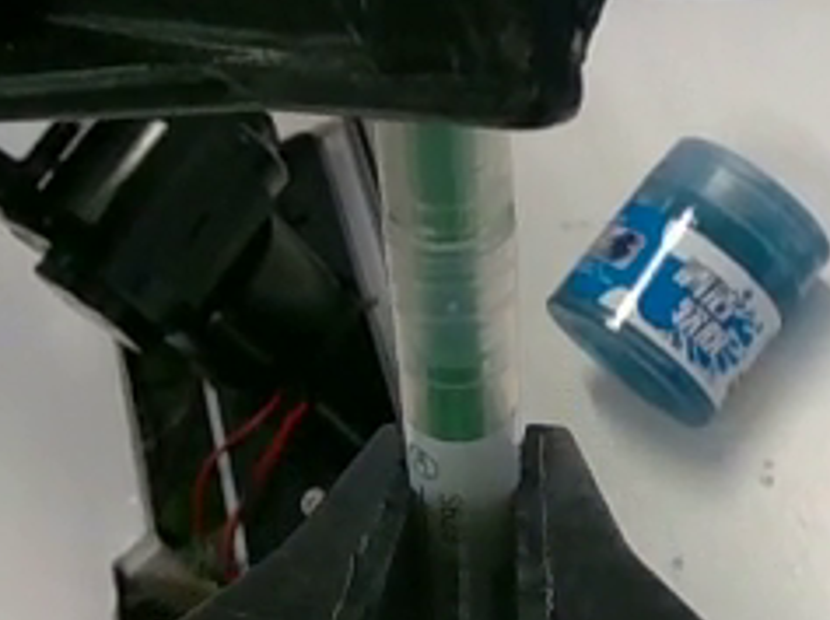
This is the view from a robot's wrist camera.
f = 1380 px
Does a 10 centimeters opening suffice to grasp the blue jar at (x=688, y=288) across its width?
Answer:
yes
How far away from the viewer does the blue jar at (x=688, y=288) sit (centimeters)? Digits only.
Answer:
41
